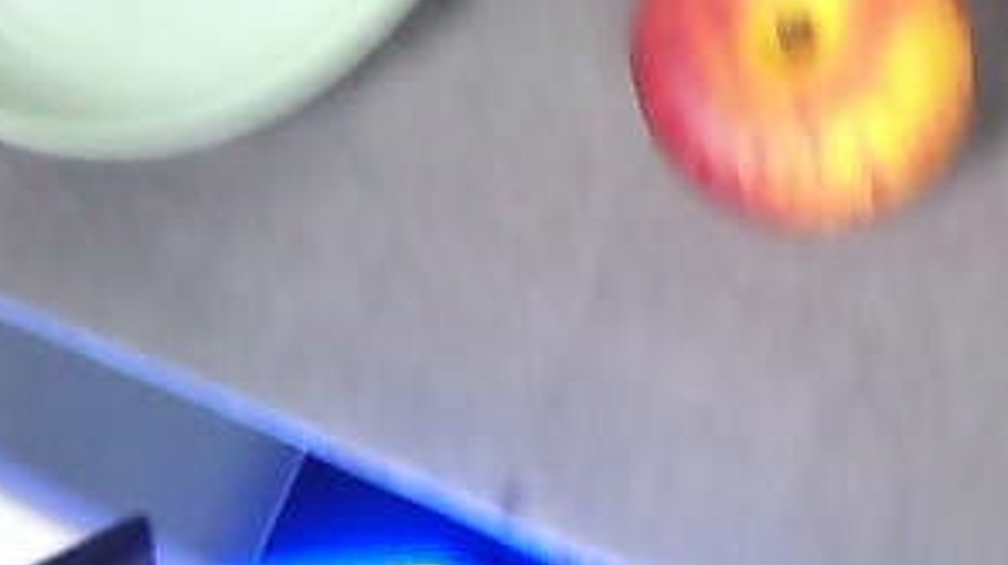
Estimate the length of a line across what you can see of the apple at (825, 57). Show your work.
Physical span ≈ 6.8 cm
Opposite edges: (635, 57), (972, 57)
Apparent span = 972 − 635 = 337 px
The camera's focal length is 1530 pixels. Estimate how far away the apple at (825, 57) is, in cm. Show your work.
Depth = focal length × physical span ÷ apparent span = 1530 × 6.8 ÷ 337 = 30.9 cm
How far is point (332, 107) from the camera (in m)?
0.393
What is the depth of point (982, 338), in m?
0.352
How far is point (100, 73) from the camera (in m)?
0.397
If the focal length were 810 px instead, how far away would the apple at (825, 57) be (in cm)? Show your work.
Depth = focal length × physical span ÷ apparent span = 810 × 6.8 ÷ 337 = 16.3 cm
